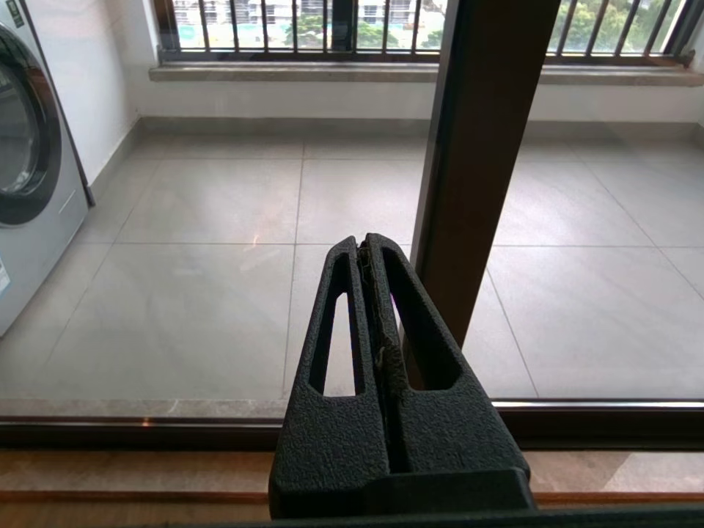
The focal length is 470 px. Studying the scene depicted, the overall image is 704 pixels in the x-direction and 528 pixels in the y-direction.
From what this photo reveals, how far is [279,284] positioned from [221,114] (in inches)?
43.27

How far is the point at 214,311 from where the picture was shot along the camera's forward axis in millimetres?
1299

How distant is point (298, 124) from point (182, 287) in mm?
1066

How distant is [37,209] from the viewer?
45.58 inches

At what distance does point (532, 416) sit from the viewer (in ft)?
2.840

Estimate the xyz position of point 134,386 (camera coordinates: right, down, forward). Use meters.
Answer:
(-0.533, 0.299, 1.106)

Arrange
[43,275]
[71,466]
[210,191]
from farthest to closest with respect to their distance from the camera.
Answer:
[210,191]
[43,275]
[71,466]

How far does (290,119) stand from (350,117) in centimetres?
27.7

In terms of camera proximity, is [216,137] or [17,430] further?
[216,137]

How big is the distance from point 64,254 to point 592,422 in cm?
149.7

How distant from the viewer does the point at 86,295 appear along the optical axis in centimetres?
131.2

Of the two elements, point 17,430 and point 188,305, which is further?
point 188,305

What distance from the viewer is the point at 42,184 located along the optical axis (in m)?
1.172

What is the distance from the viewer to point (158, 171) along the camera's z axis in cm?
180.0

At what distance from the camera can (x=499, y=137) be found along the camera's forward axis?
1.644 ft

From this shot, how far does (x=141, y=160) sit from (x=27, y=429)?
1.227m

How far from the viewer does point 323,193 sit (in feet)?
5.753

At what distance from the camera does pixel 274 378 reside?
1.151 metres

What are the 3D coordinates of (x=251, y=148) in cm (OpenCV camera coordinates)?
(-42.8, -48.7, 195.9)

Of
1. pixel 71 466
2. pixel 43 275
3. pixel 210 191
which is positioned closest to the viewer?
pixel 71 466

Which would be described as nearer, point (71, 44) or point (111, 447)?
point (111, 447)

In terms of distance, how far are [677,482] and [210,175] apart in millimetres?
1658

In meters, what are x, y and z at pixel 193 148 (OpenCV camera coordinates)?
(-0.675, -0.487, 1.938)
